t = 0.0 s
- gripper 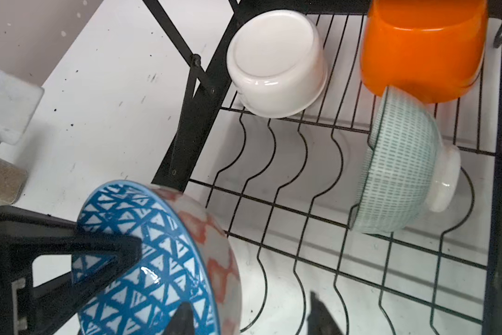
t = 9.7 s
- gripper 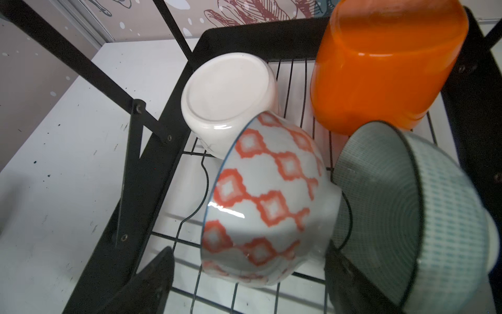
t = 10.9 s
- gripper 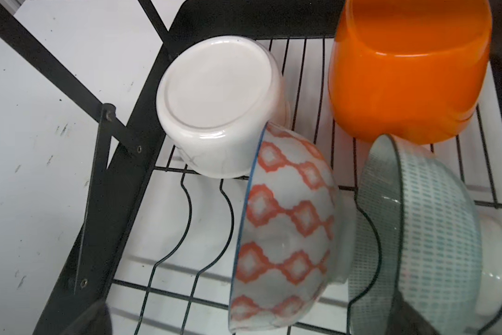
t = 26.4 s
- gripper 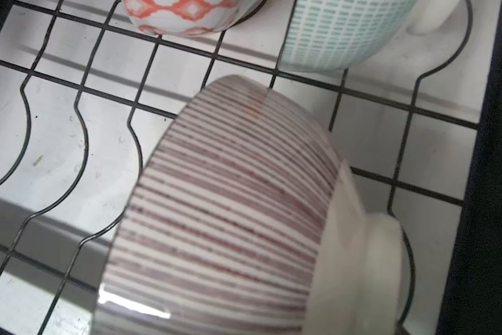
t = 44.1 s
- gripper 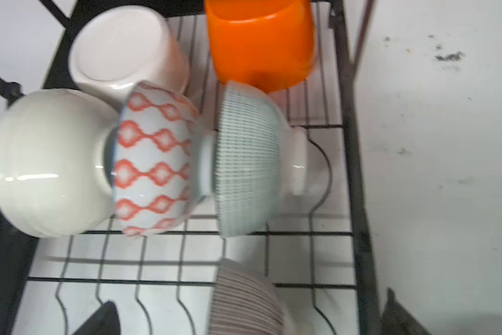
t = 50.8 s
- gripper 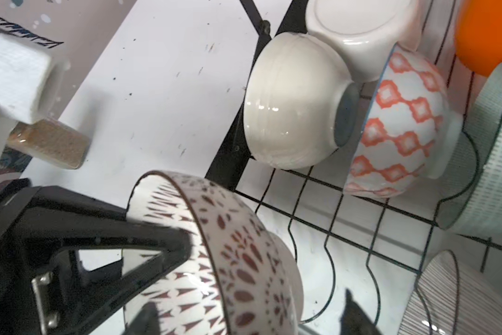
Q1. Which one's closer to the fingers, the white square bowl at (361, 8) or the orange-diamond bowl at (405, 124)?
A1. orange-diamond bowl

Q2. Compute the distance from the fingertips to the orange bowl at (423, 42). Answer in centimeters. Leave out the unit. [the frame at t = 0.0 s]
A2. 24.7

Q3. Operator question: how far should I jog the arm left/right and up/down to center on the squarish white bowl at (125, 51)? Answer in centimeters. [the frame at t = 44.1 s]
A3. 11.3 to the left, 2.3 up

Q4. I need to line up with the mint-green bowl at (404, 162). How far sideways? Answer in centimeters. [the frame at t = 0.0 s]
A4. 10.1 to the right

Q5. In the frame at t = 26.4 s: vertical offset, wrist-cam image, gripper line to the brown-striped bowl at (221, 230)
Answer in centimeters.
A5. 4.5 up

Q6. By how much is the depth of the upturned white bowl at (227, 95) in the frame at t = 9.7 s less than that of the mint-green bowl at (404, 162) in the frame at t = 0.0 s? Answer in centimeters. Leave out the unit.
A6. 2.8

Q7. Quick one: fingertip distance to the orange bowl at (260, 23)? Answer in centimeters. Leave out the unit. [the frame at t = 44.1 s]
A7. 20.6

